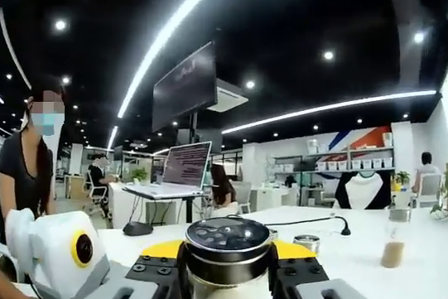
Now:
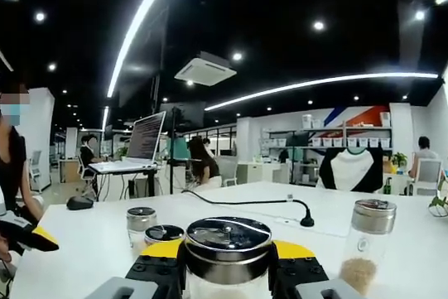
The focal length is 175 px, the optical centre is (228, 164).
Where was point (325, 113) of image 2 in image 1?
[330, 137]
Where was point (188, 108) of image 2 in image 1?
[205, 134]
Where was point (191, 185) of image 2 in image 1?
[207, 210]
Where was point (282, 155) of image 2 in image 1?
[288, 180]
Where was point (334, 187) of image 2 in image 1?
[350, 207]
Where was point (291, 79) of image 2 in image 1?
[298, 105]
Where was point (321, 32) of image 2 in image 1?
[328, 60]
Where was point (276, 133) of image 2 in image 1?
[282, 159]
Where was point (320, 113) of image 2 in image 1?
[324, 138]
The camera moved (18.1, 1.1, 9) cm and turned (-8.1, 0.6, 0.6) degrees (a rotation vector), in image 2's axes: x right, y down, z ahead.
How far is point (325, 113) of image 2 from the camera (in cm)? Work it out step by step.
In image 1: (330, 137)
Lens distortion: too large to triangulate
Estimated depth ≈ 454.4 cm
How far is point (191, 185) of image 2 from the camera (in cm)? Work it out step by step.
In image 1: (207, 210)
Lens distortion: small
Without the rotation = (207, 210) rotated by (8.1, -0.6, -0.6) degrees = (206, 185)
Disparity in x = 206 - 191 = 15 px
Pixels from centre = 206 - 228 = -22 px
Depth = (focal length · move right - pixels from centre · move ahead) / disparity = (175 · 18.1 - (-22) · 9) / 15 = (3167.5 - (-198)) / 15 = 3365.5 / 15 = 224.4 cm
